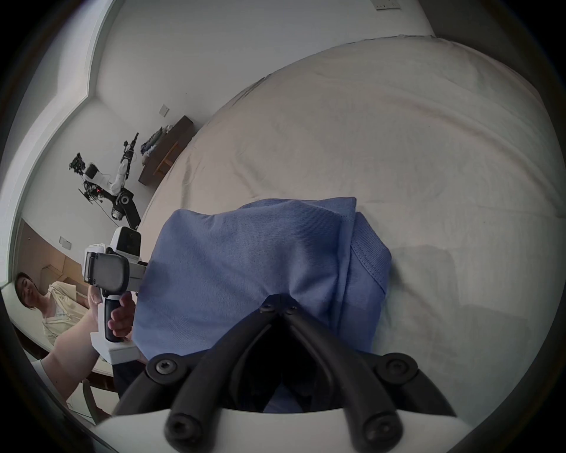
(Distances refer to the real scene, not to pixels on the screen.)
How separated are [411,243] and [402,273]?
19 millimetres

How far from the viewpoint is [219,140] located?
1.514 ft

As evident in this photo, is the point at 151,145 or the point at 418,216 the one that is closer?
the point at 418,216

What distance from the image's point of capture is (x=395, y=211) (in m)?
0.10

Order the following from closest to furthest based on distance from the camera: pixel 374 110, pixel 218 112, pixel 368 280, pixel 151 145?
1. pixel 368 280
2. pixel 374 110
3. pixel 218 112
4. pixel 151 145

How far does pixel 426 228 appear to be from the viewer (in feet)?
0.26

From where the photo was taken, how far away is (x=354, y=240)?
3.92 inches

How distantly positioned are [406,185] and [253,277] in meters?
0.13

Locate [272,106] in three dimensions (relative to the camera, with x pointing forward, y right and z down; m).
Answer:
(0.346, -0.025, -0.297)

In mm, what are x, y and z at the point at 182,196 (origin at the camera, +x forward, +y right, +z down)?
(398, -274, -83)

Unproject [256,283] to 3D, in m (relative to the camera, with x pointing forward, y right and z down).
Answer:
(0.118, -0.020, 0.042)

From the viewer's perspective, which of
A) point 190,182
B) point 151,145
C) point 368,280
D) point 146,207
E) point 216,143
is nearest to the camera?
point 368,280

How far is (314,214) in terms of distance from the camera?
0.10 m

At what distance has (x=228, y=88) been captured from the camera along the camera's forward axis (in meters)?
1.04

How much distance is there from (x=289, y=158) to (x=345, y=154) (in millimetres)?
69

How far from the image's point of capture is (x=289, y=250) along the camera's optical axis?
105 mm

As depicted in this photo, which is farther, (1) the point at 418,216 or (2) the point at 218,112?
(2) the point at 218,112

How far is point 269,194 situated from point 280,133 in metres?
0.13

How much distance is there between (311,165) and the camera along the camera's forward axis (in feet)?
0.53

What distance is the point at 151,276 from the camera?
0.522 ft

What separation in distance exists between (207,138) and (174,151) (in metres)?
1.08

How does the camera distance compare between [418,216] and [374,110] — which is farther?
[374,110]

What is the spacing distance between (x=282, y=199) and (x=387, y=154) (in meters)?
0.10
